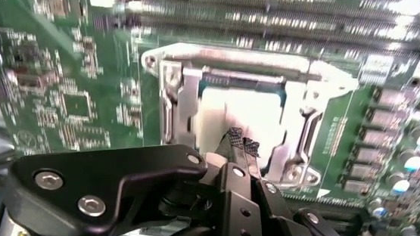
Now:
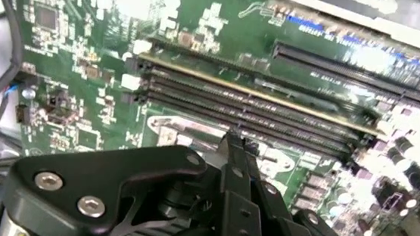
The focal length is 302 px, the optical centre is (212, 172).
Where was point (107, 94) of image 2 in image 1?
[83, 35]
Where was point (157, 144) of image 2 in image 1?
[159, 91]
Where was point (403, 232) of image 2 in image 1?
out of view
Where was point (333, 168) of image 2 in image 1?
[414, 75]
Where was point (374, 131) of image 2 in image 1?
out of view
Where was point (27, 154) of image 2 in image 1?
[17, 141]
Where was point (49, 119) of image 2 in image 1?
[21, 83]
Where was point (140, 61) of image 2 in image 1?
out of view
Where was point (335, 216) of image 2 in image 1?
out of view
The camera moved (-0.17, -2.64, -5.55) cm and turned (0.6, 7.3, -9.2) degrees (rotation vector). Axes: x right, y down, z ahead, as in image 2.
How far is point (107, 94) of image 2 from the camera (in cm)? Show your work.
In image 1: (83, 35)
Lens distortion: small
Corrected for the turn = (83, 35) rotated by (-0.6, -7.3, 9.2) degrees = (61, 8)
Shift in y = 8 − 94 = -86 px
Pixels from centre = 8 − 172 = -164 px
Depth = (focal length × move down − pixels from centre × move ahead) ÷ shift = (302 × (-2.64) − (-164) × (-5.55)) ÷ (-86) = (-797.28 − 910.2) ÷ (-86) = -1707.48 ÷ (-86) = 19.9 cm
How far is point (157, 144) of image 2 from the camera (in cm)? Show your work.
In image 1: (159, 91)
Lens distortion: small
Corrected for the turn = (159, 91) rotated by (-0.6, -7.3, 9.2) degrees = (133, 81)
Shift in y = 81 − 144 = -63 px
Pixels from centre = 81 − 172 = -91 px
Depth = (focal length × move down − pixels from centre × move ahead) ÷ shift = (302 × (-2.64) − (-91) × (-5.55)) ÷ (-63) = (-797.28 − 505.05) ÷ (-63) = -1302.33 ÷ (-63) = 20.7 cm
